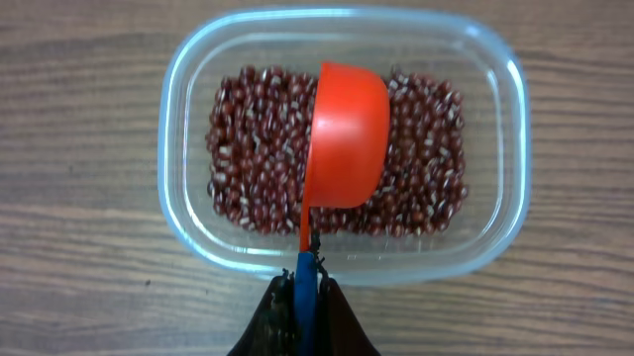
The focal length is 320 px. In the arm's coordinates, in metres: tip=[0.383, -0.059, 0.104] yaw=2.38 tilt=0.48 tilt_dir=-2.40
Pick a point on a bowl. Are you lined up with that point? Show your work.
Bowl: pixel (417, 49)
Where the gripper would land: (309, 239)
Gap right in the picture ≈ 0.072 m
Gap up in the picture ≈ 0.126 m
Picture right, in the arm's axes = (cos(yaw), sin(yaw)) = (cos(2.38), sin(2.38)) = (-0.724, 0.690)
Picture up, in the arm's axes = (-sin(yaw), cos(yaw)) = (-0.690, -0.724)
Move = gap right × picture right + gap up × picture up = 0.072 × (-0.724, 0.690) + 0.126 × (-0.690, -0.724) = (-0.139, -0.042) m
Goal = tip + move = (0.383, -0.059) + (-0.139, -0.042) = (0.244, -0.101) m
Length of the move = √((-0.139)² + (-0.042)²) = 0.145 m
Lined up (within 0.02 m)? 0.145 ≥ 0.02, so no
